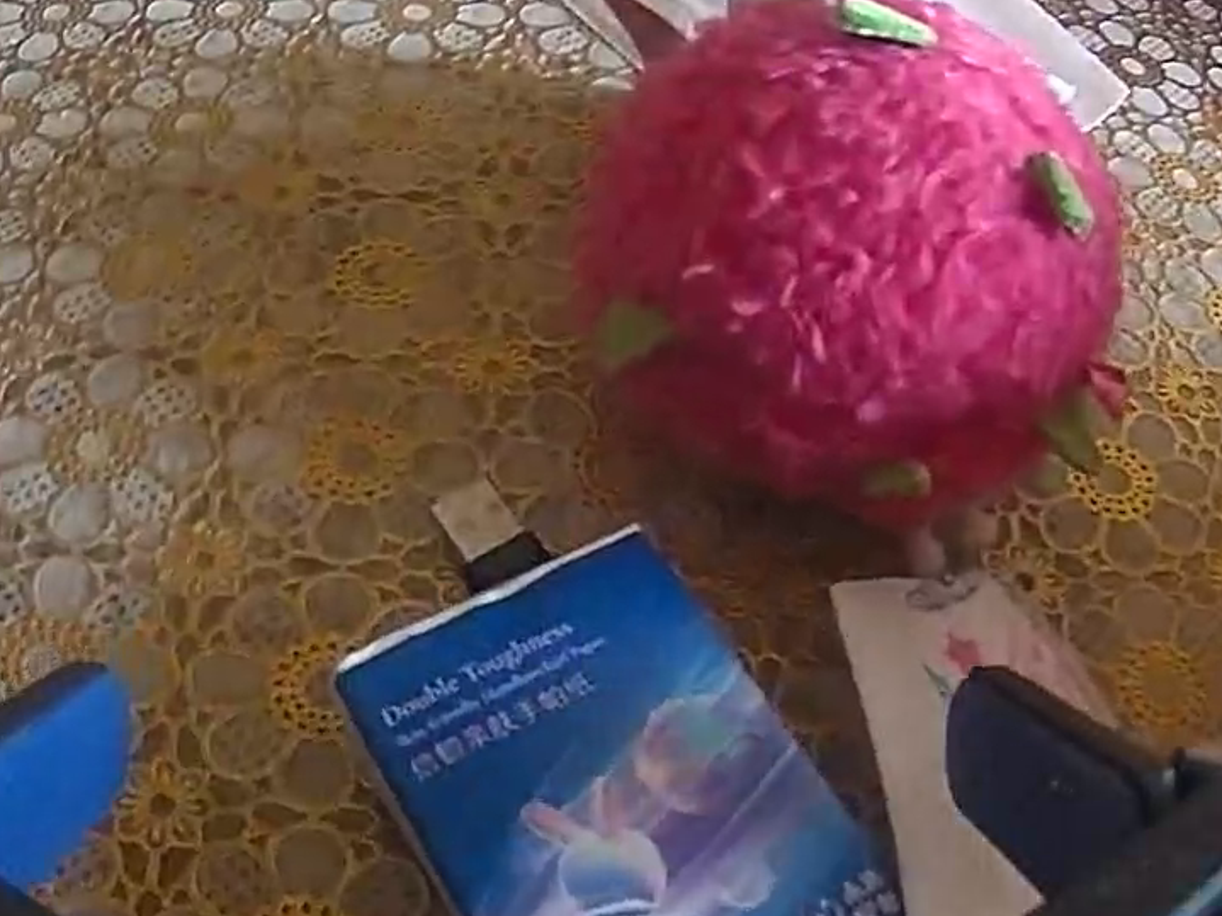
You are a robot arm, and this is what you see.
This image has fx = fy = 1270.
Q1. To close the gap between the pink plush ball and the blue tissue pack by moving only the pink plush ball, which way should the arm slide it in the image, right or left?
A1. left

Q2. Would the claim 'the blue tissue pack sits to the left of the pink plush ball from the camera's view' be a mistake?
A2. no

